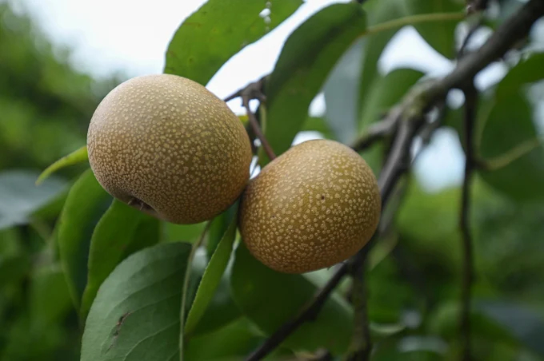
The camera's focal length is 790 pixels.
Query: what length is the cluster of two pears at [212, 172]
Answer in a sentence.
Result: I'd put the cluster of two pears at [212, 172] at 5.4 inches.
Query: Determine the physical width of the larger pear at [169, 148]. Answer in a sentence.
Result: I'd say 2.9 inches.
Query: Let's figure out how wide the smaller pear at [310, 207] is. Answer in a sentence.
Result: I'd say 2.6 inches.
